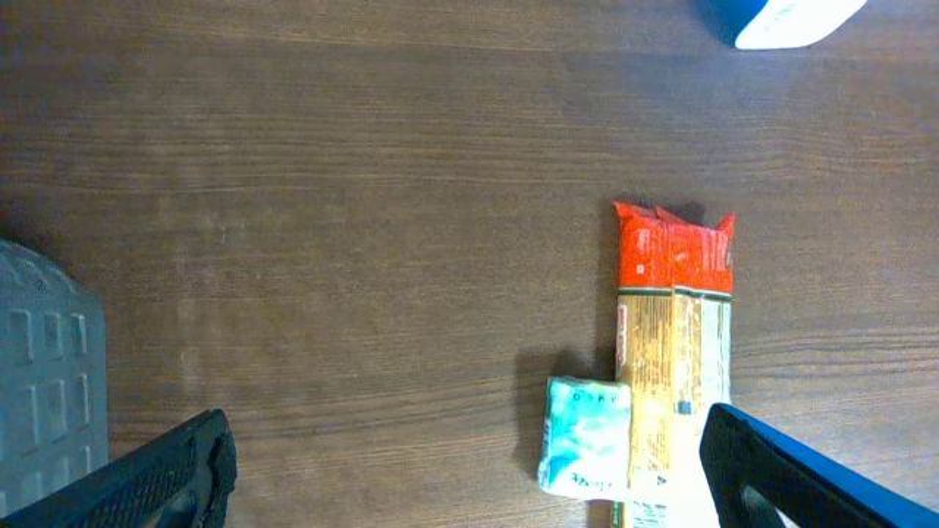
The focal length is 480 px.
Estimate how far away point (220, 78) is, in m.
0.325
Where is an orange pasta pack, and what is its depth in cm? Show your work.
Location: (677, 266)
Endpoints: (616, 365), (728, 366)
Span in the image = sqrt((728 - 616)**2 + (366 - 365)**2) = 112 px
True span ~ 7.6 cm
Depth = focal length * true span / span in the image = 480 * 7.6 / 112 = 32.6 cm
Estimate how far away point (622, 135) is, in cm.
37.6
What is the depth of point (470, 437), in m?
0.328
